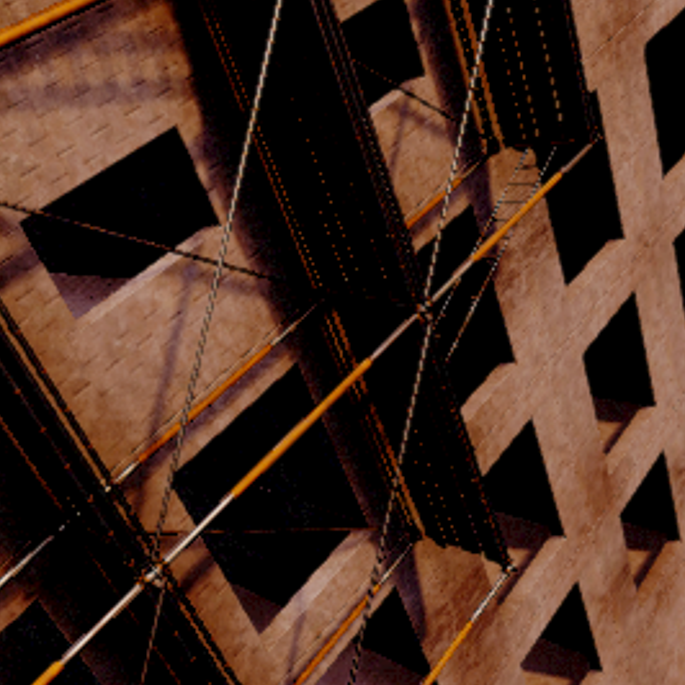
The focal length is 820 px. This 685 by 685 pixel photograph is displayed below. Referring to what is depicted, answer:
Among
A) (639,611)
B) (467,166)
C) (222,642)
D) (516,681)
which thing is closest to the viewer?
(222,642)

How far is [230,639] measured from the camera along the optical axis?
9631 mm

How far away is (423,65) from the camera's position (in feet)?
36.6

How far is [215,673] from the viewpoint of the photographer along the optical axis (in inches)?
284

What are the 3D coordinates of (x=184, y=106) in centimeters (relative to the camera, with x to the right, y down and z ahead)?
(-165, -240, 846)

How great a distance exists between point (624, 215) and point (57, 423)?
12599 millimetres

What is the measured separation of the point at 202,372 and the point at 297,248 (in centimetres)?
195

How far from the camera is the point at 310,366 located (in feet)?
33.4

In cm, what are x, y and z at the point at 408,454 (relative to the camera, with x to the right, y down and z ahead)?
(82, 147, 1074)

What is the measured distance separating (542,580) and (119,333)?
10022 mm

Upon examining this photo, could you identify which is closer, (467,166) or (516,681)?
(467,166)

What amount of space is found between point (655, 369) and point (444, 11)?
9.40 metres

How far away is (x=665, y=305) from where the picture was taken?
17.5 metres

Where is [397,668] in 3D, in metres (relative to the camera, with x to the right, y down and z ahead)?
(0.96, 5.88, 14.67)

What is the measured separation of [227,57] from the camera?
335 inches

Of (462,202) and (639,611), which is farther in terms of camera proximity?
(639,611)

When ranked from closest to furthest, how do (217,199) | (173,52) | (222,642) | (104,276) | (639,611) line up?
(173,52), (217,199), (222,642), (104,276), (639,611)

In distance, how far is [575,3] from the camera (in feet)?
45.1

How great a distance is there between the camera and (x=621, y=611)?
1767cm

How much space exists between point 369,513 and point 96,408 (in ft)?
15.2

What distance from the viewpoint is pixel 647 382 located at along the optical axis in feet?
57.5

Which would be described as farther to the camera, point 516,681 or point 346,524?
point 516,681

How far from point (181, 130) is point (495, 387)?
22.8 ft
